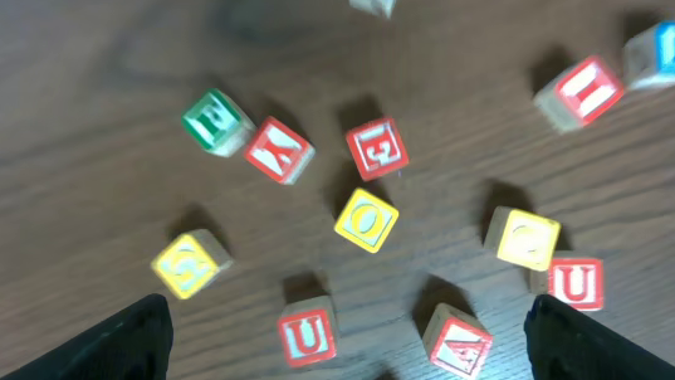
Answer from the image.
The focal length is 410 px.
How far should the hand move laterally to line up with the yellow block at pixel (184, 266)? 9.7 cm left
Distance from the end of the fingers to the cube at pixel (586, 89), please. 22.2 cm
